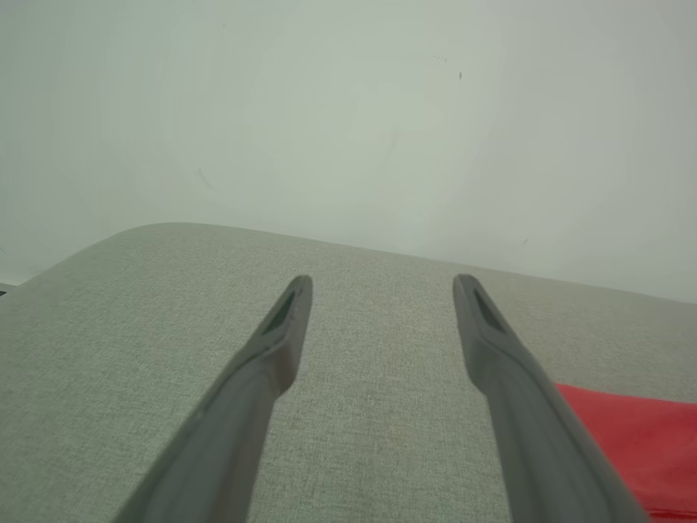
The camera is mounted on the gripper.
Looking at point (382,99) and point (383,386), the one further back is point (382,99).
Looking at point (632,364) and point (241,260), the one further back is point (241,260).
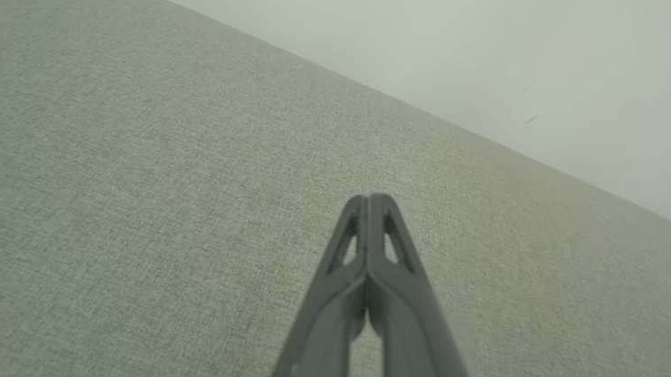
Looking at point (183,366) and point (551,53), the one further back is point (551,53).
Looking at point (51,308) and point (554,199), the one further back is point (554,199).
